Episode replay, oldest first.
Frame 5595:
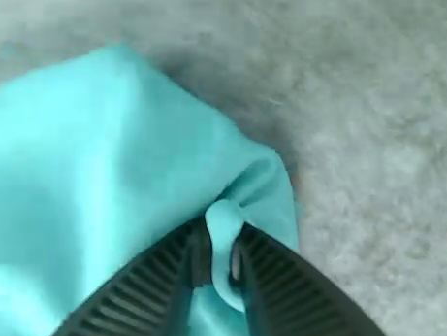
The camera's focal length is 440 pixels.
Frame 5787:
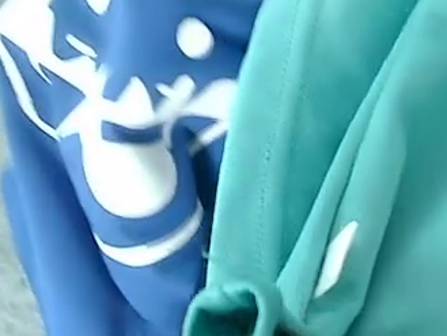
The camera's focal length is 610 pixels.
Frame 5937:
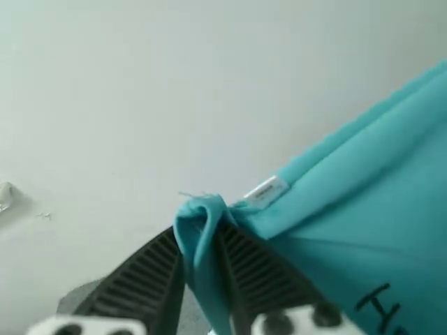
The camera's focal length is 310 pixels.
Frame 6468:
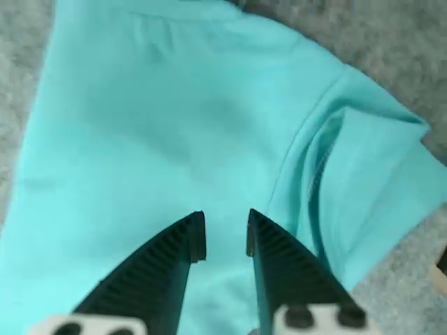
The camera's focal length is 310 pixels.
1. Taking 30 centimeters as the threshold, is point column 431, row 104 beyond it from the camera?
No.
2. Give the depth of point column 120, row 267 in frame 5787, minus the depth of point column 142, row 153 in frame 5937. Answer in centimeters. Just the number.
-36.3
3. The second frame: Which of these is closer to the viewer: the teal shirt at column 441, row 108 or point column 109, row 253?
teal shirt at column 441, row 108
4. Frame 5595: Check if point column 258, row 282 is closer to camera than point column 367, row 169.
Yes.
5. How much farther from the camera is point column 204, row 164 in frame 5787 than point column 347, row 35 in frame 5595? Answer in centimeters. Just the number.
5.4
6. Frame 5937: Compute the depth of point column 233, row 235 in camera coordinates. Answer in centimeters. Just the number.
11.7
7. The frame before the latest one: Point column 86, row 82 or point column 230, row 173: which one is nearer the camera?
point column 86, row 82
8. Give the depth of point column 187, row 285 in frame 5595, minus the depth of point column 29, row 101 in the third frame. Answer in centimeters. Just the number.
-38.3
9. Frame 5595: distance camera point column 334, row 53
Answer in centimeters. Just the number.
14.7
